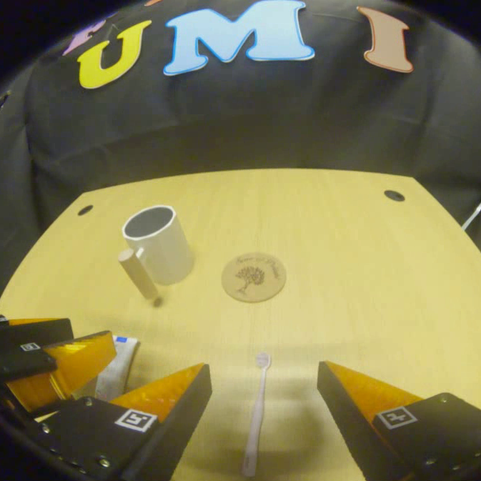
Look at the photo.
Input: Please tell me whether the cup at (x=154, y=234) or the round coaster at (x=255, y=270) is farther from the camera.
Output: the round coaster
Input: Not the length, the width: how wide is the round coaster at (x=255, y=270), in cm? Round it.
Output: approximately 9 centimetres
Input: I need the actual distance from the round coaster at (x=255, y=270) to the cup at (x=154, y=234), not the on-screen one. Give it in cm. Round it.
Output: approximately 16 centimetres
